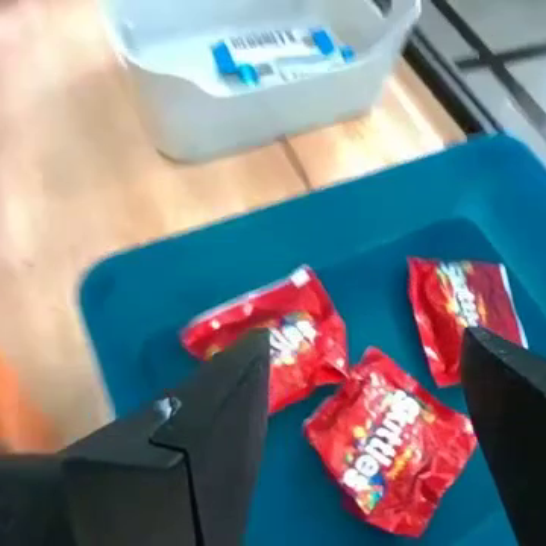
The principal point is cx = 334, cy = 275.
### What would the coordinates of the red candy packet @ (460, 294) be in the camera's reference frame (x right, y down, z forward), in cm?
7.5, 1.5, 29.3

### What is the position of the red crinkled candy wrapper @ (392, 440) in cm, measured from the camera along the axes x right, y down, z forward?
2.9, 8.4, 24.4

